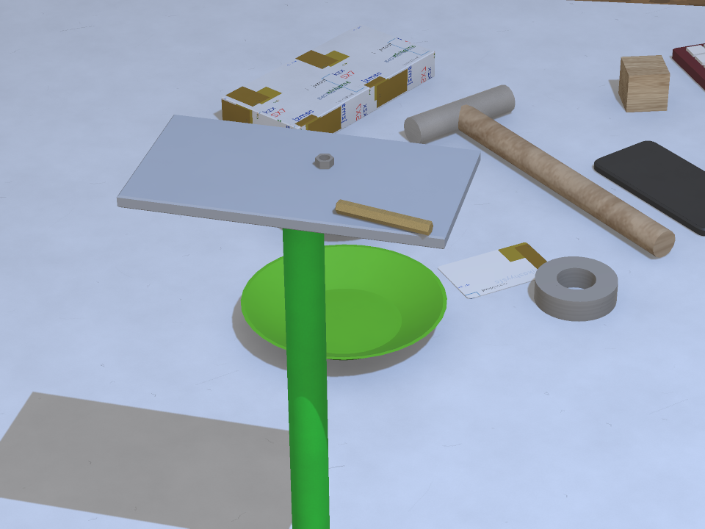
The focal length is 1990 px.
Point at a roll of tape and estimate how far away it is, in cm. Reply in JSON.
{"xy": [576, 300], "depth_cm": 158.1}
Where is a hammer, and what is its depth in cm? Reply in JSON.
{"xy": [536, 163], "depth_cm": 176.1}
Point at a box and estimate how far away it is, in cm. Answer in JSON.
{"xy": [333, 83], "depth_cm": 187.7}
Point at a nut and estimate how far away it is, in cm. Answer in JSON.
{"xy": [324, 161], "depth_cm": 116.7}
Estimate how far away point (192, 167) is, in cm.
117.3
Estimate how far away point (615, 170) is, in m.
1.774
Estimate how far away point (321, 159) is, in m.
1.174
